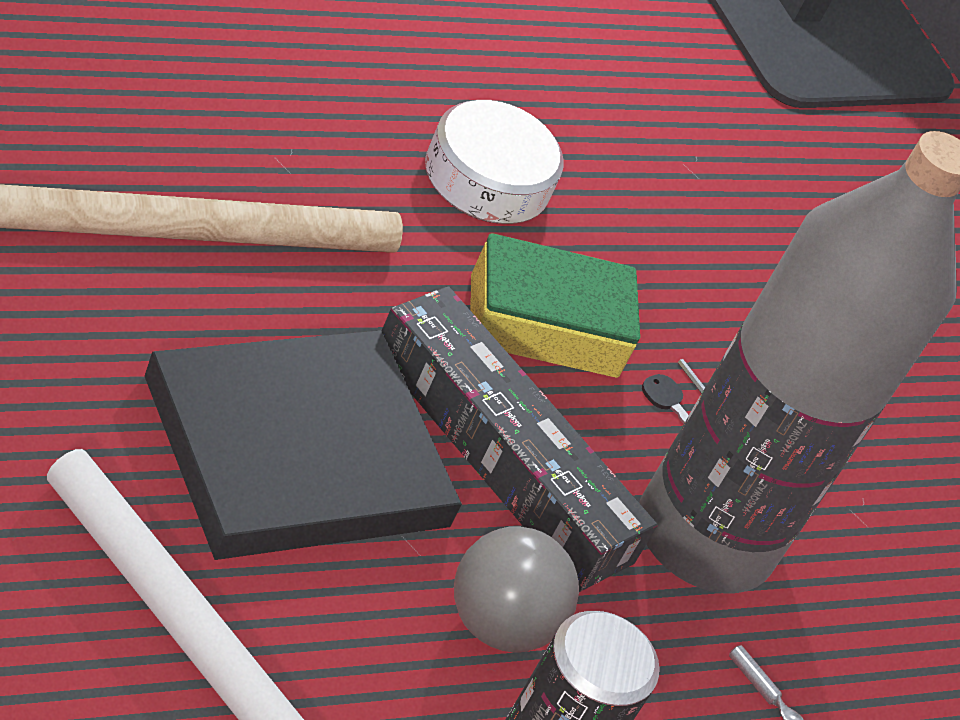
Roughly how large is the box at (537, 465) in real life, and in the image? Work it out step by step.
Actual span ≈ 20.0 cm
Edge pixels: (399, 305), (626, 567)
Apparent span = √((626 − 399)² + (567 − 305)²) = 347 px
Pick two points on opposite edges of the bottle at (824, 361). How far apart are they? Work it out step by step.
Actual span ≈ 8.6 cm
Edge pixels: (747, 316), (888, 399)
Apparent span = √((888 − 747)² + (399 − 316)²) = 164 px
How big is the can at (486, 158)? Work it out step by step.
Actual span ≈ 8.3 cm
Edge pixels: (434, 134), (553, 189)
Apparent span = √((553 − 434)² + (189 − 134)²) = 131 px
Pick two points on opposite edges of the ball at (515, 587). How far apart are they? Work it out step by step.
Actual span ≈ 6.5 cm
Edge pixels: (475, 635), (555, 541)
Apparent span = √((555 − 475)² + (635 − 541)²) = 123 px
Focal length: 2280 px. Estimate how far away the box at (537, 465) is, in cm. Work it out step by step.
Distance = focal length × actual span / apparent span = 2280 × 20.0 / 347 = 131.4 cm
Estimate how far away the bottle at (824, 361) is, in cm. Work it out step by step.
Distance = focal length × actual span / apparent span = 2280 × 8.6 / 164 = 119.6 cm
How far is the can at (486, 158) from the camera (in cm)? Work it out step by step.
Distance = focal length × actual span / apparent span = 2280 × 8.3 / 131 = 144.5 cm
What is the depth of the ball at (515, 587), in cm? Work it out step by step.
Distance = focal length × actual span / apparent span = 2280 × 6.5 / 123 = 120.5 cm
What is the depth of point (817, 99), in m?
1.640
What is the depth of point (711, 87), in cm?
162.5
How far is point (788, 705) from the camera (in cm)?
126.7
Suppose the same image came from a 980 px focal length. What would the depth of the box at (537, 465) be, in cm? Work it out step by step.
Distance = focal length × actual span / apparent span = 980 × 20.0 / 347 = 56.5 cm
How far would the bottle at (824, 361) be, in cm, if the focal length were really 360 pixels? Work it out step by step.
Distance = focal length × actual span / apparent span = 360 × 8.6 / 164 = 18.9 cm
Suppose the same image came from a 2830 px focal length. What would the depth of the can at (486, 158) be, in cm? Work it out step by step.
Distance = focal length × actual span / apparent span = 2830 × 8.3 / 131 = 179.3 cm
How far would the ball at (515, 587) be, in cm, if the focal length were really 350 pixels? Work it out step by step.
Distance = focal length × actual span / apparent span = 350 × 6.5 / 123 = 18.5 cm
